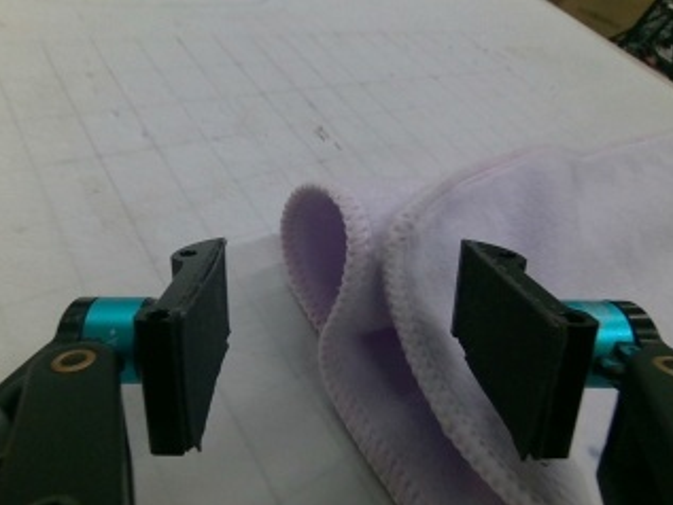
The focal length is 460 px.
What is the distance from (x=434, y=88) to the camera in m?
0.267

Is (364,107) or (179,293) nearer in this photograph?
(179,293)

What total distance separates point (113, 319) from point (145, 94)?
0.444ft

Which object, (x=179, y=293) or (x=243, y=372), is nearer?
(x=179, y=293)

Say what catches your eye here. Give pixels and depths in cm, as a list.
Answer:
- looped hem [325, 262]: 12.9 cm

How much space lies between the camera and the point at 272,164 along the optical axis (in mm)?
176

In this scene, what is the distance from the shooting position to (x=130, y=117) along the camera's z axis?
166 millimetres

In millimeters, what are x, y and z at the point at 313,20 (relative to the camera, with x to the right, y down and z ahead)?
(-14, -138, 273)

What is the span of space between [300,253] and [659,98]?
1.307 ft

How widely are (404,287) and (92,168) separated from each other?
10.8cm

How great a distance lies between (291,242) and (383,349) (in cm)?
3.7

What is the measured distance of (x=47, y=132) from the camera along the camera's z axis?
147 mm

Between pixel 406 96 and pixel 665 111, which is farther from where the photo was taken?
pixel 665 111

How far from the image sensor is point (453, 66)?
295 mm

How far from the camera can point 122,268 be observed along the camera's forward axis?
0.411 feet

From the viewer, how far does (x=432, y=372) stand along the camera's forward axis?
0.316 feet

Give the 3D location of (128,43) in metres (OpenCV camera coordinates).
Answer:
(-0.092, -0.093, 0.196)

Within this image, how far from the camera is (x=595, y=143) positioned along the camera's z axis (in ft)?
0.955
